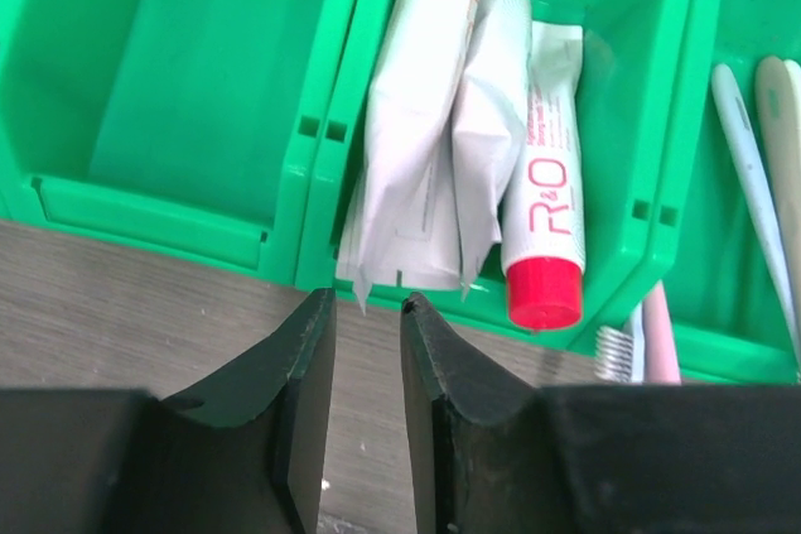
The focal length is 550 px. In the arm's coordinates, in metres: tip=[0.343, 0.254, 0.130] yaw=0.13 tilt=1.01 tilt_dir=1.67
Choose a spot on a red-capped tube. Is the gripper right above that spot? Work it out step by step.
Red-capped tube: pixel (544, 207)
Going straight down, the gripper lands at: (358, 305)
Error right in the image ≈ 0.070 m
Error up in the image ≈ 0.037 m
Image right, in the arm's axes = (cos(yaw), sin(yaw)) = (cos(0.13), sin(0.13)) = (0.992, 0.130)
Image up, in the arm's axes = (-sin(yaw), cos(yaw)) = (-0.130, 0.992)
Move = error right × image right + error up × image up = 0.070 × (0.992, 0.130) + 0.037 × (-0.130, 0.992) = (0.065, 0.046) m
New position = tip + move = (0.343, 0.254) + (0.065, 0.046) = (0.408, 0.300) m
Distance to move = √(0.065² + 0.046²) = 0.080 m
Lined up (within 0.02 m)? 0.080 ≥ 0.02, so no
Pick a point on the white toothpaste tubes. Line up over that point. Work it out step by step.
White toothpaste tubes: pixel (420, 155)
Going straight down, the gripper lands at: (358, 305)
Error right in the image ≈ 0.021 m
Error up in the image ≈ 0.055 m
Image right, in the arm's axes = (cos(yaw), sin(yaw)) = (cos(0.13), sin(0.13)) = (0.992, 0.130)
Image up, in the arm's axes = (-sin(yaw), cos(yaw)) = (-0.130, 0.992)
Move = error right × image right + error up × image up = 0.021 × (0.992, 0.130) + 0.055 × (-0.130, 0.992) = (0.014, 0.057) m
New position = tip + move = (0.343, 0.254) + (0.014, 0.057) = (0.357, 0.311) m
Distance to move = √(0.014² + 0.057²) = 0.059 m
Already lined up (within 0.02 m)? 0.059 ≥ 0.02, so no
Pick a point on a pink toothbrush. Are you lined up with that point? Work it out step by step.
Pink toothbrush: pixel (660, 337)
Going straight down, the gripper lands at: (358, 305)
Error right in the image ≈ 0.115 m
Error up in the image ≈ -0.012 m
Image right, in the arm's axes = (cos(yaw), sin(yaw)) = (cos(0.13), sin(0.13)) = (0.992, 0.130)
Image up, in the arm's axes = (-sin(yaw), cos(yaw)) = (-0.130, 0.992)
Move = error right × image right + error up × image up = 0.115 × (0.992, 0.130) + (-0.012) × (-0.130, 0.992) = (0.116, 0.003) m
New position = tip + move = (0.343, 0.254) + (0.116, 0.003) = (0.459, 0.257) m
Distance to move = √(0.116² + 0.003²) = 0.116 m
Lined up (within 0.02 m)? 0.116 ≥ 0.02, so no
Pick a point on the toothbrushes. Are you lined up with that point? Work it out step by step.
Toothbrushes: pixel (786, 181)
Going straight down, the gripper lands at: (358, 305)
Error right in the image ≈ 0.198 m
Error up in the image ≈ 0.057 m
Image right, in the arm's axes = (cos(yaw), sin(yaw)) = (cos(0.13), sin(0.13)) = (0.992, 0.130)
Image up, in the arm's axes = (-sin(yaw), cos(yaw)) = (-0.130, 0.992)
Move = error right × image right + error up × image up = 0.198 × (0.992, 0.130) + 0.057 × (-0.130, 0.992) = (0.189, 0.082) m
New position = tip + move = (0.343, 0.254) + (0.189, 0.082) = (0.532, 0.336) m
Distance to move = √(0.189² + 0.082²) = 0.206 m
Lined up (within 0.02 m)? 0.206 ≥ 0.02, so no
